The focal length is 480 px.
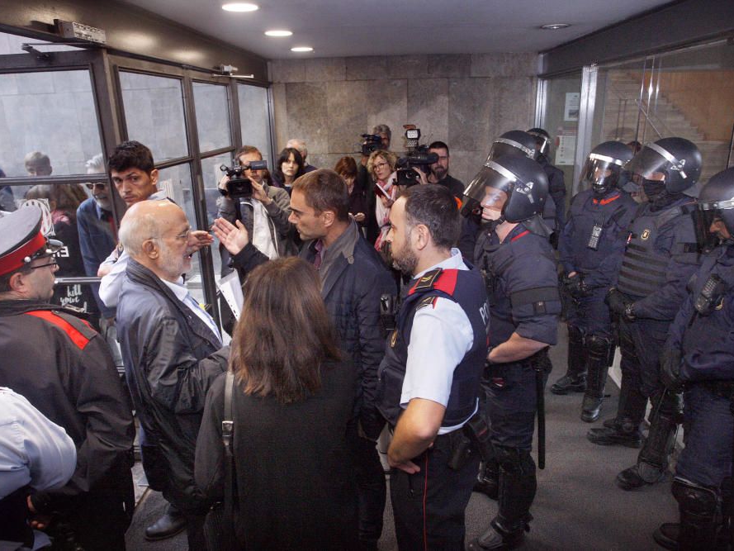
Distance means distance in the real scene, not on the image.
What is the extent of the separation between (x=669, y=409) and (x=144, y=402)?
2777 millimetres

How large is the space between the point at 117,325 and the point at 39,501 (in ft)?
2.15

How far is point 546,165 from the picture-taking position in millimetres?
5255

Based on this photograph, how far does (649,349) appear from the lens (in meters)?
3.09

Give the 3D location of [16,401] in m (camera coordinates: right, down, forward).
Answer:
(-0.89, 0.32, 1.24)

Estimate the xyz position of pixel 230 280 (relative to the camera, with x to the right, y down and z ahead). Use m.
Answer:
(-0.70, 0.03, 2.48)

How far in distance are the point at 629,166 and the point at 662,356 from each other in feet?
5.03

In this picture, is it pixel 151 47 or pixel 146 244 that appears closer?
pixel 146 244

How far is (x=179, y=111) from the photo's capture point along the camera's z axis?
4333 millimetres

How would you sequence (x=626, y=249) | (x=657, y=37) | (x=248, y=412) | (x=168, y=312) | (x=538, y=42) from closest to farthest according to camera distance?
(x=248, y=412), (x=168, y=312), (x=626, y=249), (x=657, y=37), (x=538, y=42)

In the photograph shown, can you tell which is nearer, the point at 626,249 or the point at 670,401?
the point at 670,401

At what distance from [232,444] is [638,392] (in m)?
2.99

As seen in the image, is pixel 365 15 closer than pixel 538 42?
Yes

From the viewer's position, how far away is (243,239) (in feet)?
8.31

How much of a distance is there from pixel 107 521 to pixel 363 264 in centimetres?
149

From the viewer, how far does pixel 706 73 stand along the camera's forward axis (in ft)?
12.7

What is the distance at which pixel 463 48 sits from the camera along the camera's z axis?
21.1 feet

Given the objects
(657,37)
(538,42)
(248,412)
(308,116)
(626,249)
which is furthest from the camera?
(308,116)

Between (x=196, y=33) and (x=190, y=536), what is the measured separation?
411 centimetres

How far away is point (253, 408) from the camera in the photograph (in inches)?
56.4

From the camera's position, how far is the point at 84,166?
339 centimetres

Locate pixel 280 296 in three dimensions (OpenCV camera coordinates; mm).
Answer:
(-266, 66, 1484)

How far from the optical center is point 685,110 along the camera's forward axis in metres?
4.48
